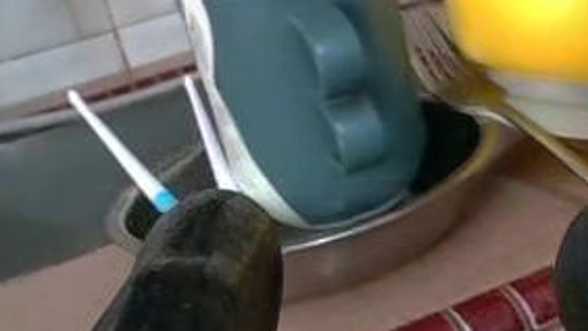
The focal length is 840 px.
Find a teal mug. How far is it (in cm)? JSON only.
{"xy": [299, 44], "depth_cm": 27.9}
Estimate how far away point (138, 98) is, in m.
0.656
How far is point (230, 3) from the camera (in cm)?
27.8
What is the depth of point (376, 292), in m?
0.268
